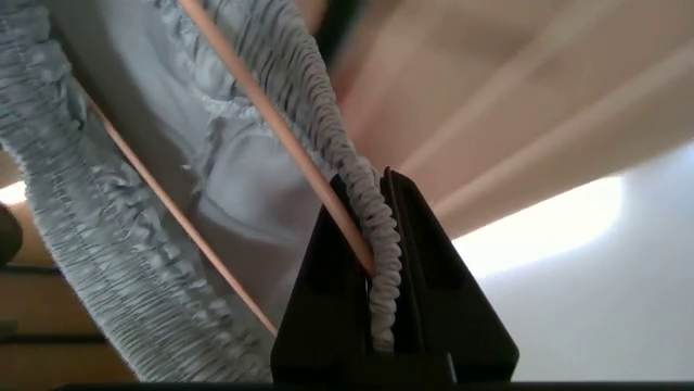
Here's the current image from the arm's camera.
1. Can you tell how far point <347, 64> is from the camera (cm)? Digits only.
53.5
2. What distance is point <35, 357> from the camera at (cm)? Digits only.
78.1
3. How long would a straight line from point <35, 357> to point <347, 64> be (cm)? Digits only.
92.8
